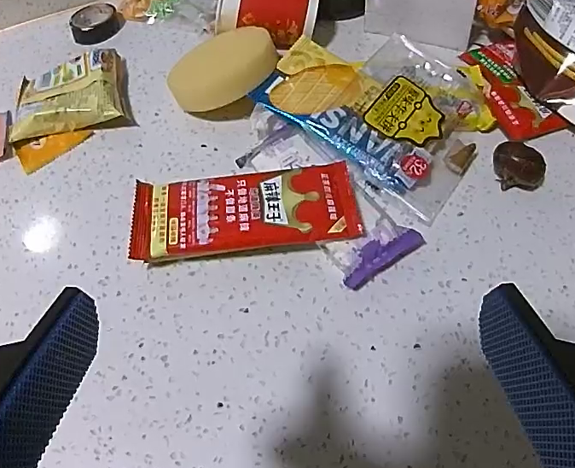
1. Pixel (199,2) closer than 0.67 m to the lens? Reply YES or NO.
YES
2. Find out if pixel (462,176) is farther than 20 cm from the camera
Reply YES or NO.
YES
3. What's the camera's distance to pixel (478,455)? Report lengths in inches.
9.9 in
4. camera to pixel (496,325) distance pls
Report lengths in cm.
10.5 cm
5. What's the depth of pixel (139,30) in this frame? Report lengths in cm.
46.9 cm
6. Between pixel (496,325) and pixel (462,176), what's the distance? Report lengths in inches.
10.8 in
